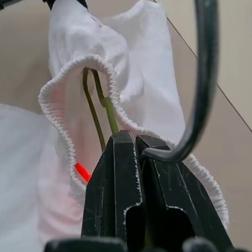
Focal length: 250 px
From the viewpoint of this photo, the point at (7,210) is 21.4 centimeters away.
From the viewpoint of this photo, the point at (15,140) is 25.6 centimeters away.
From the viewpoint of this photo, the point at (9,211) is 21.3 centimeters away.
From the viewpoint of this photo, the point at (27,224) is 21.1 centimeters away.
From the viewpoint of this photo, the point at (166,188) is 6.3 centimeters away.
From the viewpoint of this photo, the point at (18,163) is 24.2 centimeters away.
